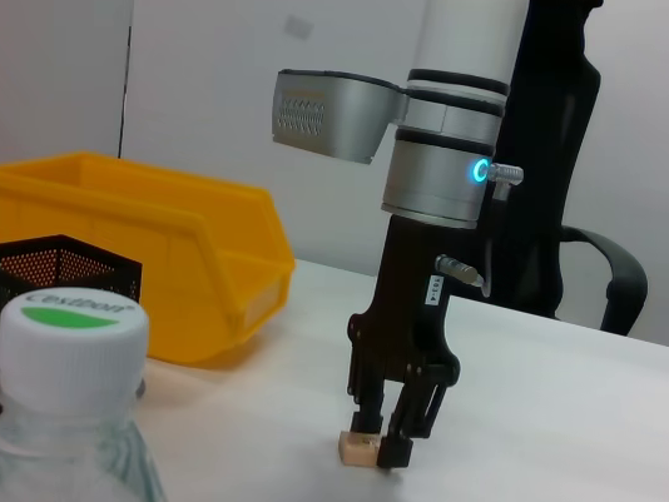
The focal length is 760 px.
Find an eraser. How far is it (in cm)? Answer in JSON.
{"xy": [357, 448], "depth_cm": 46.4}
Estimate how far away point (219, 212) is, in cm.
64.6
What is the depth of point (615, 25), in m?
2.280
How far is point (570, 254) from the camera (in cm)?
243.8
